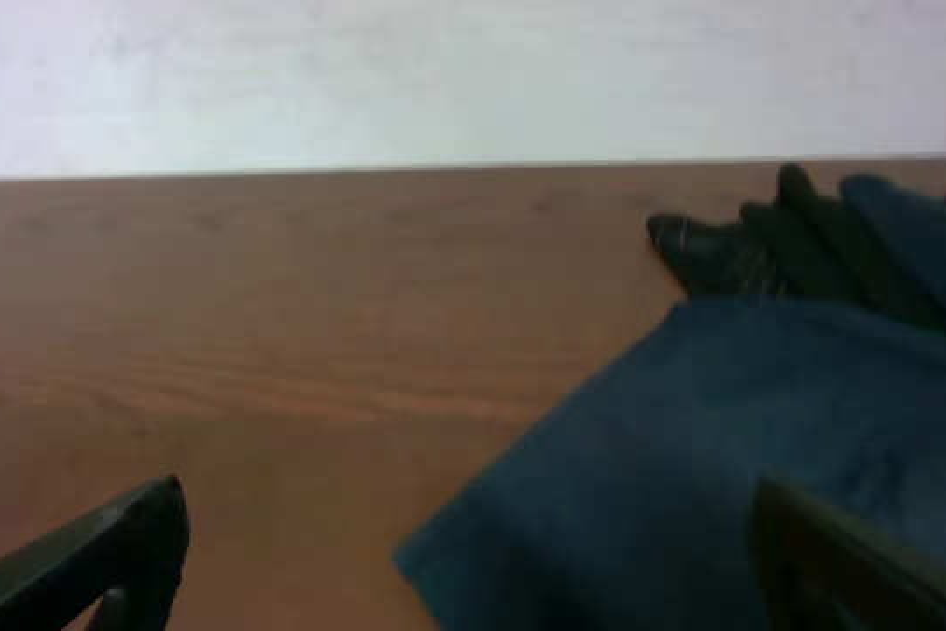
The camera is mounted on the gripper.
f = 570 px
Given the gripper's current pointing direction, how far ahead of the fingertips is the blue cloth at 836,400?
[A] 0.287 meters
[B] 0.186 meters
=> B
Do we move right or left to line up with the blue cloth at 836,400?
[A] left
[B] right
=> B
